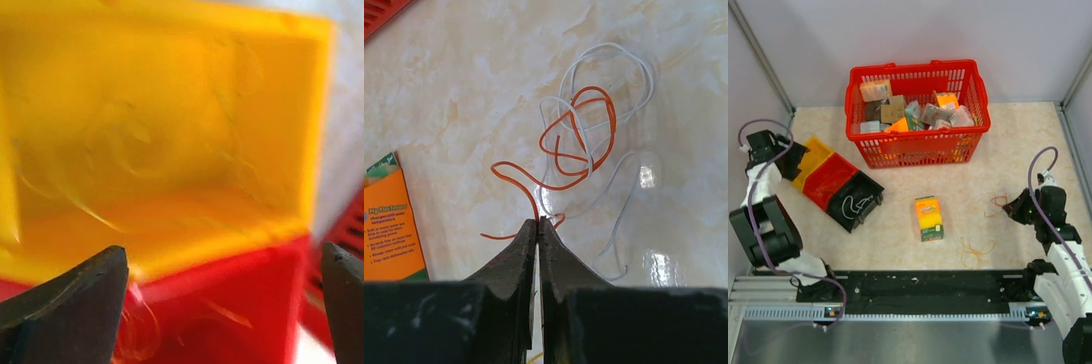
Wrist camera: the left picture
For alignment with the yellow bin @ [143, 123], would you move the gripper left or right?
left
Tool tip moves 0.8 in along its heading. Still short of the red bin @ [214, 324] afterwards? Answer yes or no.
yes
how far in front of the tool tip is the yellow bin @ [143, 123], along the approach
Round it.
11 cm
